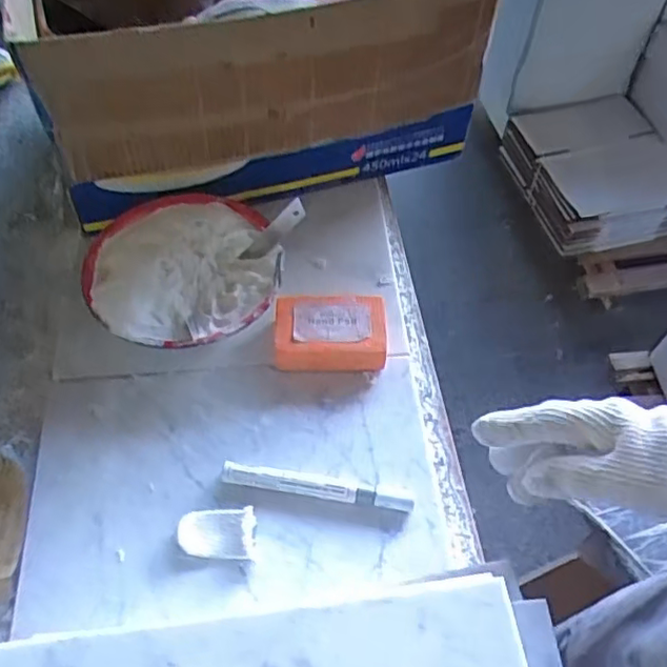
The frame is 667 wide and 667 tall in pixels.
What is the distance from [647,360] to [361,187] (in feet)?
3.11

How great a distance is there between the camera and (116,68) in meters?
0.52

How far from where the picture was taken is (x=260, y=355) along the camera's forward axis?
0.55m

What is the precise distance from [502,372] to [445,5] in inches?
42.59

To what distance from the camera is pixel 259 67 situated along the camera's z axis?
1.765 feet

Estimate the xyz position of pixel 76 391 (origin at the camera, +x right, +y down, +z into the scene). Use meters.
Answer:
(-0.217, 0.049, 0.544)

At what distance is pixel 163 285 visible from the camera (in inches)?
21.37

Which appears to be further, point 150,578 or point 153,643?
point 150,578

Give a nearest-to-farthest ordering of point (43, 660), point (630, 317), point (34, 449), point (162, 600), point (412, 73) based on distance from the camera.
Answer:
point (43, 660), point (162, 600), point (34, 449), point (412, 73), point (630, 317)

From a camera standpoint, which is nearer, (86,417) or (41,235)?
(86,417)

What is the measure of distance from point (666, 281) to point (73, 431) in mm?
1427

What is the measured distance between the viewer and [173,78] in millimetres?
534

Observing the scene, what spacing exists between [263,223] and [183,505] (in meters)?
0.26

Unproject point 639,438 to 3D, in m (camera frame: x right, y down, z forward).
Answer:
(0.178, 0.061, 0.376)

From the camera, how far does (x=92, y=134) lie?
0.56 m

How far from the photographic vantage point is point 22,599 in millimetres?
440

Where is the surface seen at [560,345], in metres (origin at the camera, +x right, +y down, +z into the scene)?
(0.528, 0.028, 1.506)

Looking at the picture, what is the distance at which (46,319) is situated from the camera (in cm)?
59.4

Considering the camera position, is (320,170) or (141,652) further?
(320,170)

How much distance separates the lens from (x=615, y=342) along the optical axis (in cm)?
148.6

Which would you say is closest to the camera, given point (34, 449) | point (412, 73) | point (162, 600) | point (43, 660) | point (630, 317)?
point (43, 660)

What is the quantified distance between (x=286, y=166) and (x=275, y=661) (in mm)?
463

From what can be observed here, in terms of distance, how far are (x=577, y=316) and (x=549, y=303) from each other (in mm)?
73
